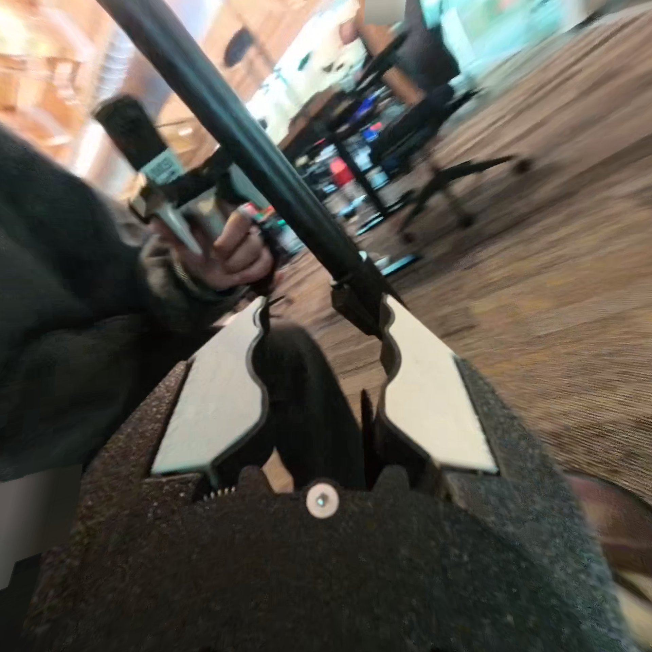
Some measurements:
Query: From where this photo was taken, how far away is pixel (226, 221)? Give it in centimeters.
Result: 27.3 cm.
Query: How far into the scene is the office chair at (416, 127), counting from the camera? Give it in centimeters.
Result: 128.4 cm.
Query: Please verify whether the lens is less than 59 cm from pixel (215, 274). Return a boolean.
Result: True
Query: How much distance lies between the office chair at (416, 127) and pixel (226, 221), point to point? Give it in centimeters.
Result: 140.7 cm.
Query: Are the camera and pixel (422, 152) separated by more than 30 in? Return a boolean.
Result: True
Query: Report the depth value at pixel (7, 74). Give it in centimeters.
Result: 275.4 cm.
